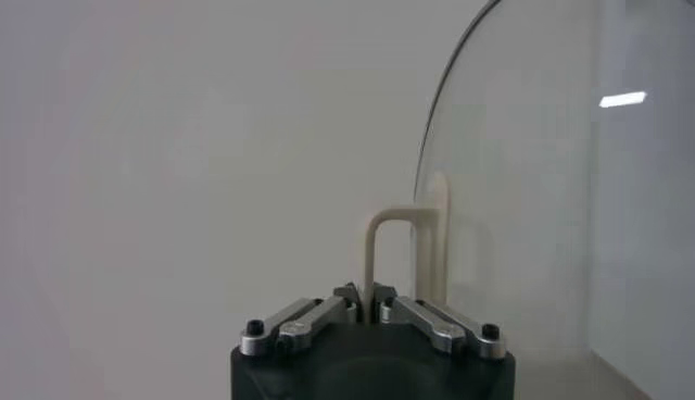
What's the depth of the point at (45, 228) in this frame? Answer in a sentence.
The distance between the lens and the point at (45, 228) is 595 millimetres.
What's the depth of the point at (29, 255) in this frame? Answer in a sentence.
The distance between the lens and the point at (29, 255) is 599 millimetres.
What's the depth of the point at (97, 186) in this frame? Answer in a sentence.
The distance between the lens and the point at (97, 186) is 581 millimetres.
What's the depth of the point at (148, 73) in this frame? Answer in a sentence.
The distance between the lens and the point at (148, 73) is 569 millimetres.
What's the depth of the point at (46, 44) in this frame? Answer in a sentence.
The distance between the lens and the point at (46, 44) is 592 millimetres.
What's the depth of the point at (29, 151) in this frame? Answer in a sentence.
The distance between the lens and the point at (29, 151) is 597 millimetres.
